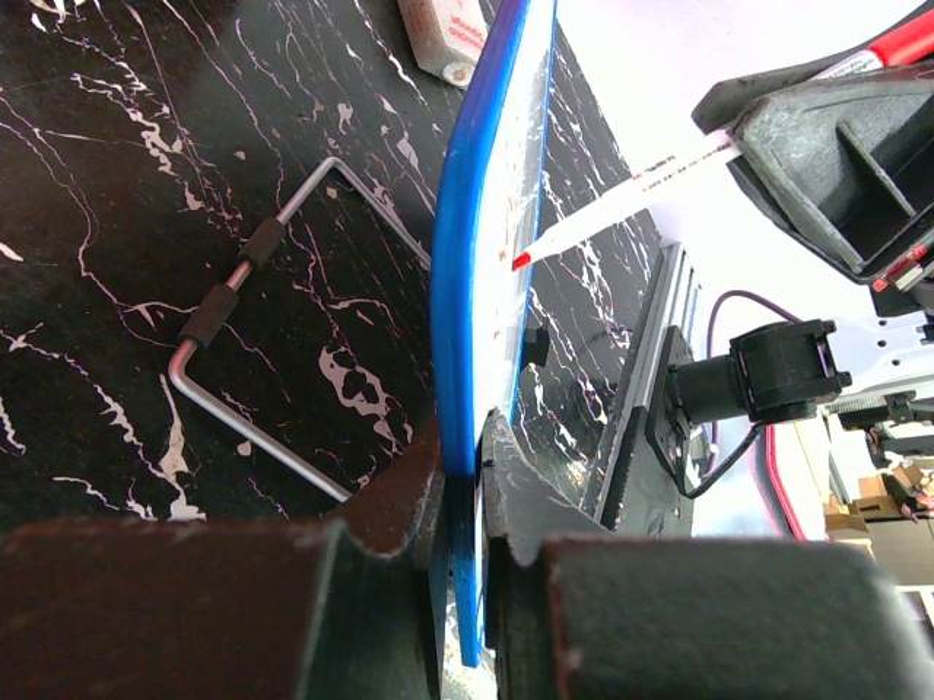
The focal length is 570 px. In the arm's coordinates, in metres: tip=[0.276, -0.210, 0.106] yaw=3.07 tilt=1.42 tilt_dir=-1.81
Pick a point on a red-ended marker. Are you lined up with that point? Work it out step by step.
Red-ended marker: pixel (907, 44)
Where the gripper would land if it went straight down: (258, 486)
Error right in the image ≈ 0.060 m
Error up in the image ≈ 0.113 m
Image right, in the arm's axes = (cos(yaw), sin(yaw)) = (cos(3.07), sin(3.07)) = (-0.997, 0.072)
Image up, in the arm's axes = (-sin(yaw), cos(yaw)) = (-0.072, -0.997)
Move = error right * image right + error up * image up = 0.060 * (-0.997, 0.072) + 0.113 * (-0.072, -0.997) = (-0.068, -0.108) m
Target = tip + move = (0.276, -0.210) + (-0.068, -0.108) = (0.208, -0.318) m
Distance to move = sqrt((-0.068)^2 + (-0.108)^2) = 0.128 m
Lined up (within 0.02 m)? 0.128 >= 0.02, so no
